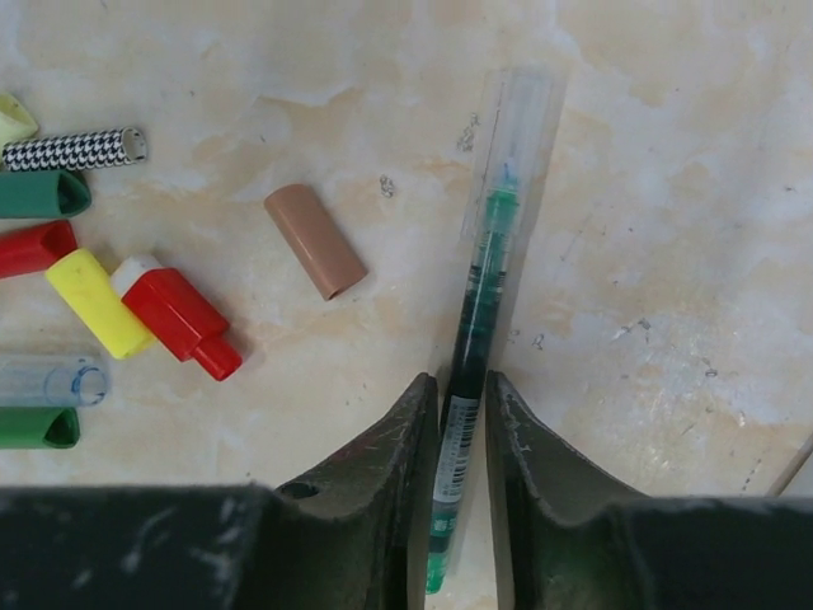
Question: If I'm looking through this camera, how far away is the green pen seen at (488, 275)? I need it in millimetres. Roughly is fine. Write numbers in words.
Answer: one hundred forty millimetres

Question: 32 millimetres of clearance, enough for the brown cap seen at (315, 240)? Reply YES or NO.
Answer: YES

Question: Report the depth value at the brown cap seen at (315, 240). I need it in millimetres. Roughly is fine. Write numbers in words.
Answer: one hundred forty-two millimetres

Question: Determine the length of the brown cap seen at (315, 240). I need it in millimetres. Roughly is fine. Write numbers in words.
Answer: thirty-one millimetres

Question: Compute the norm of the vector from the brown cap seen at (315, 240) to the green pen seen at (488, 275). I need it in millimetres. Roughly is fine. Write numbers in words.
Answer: forty-five millimetres

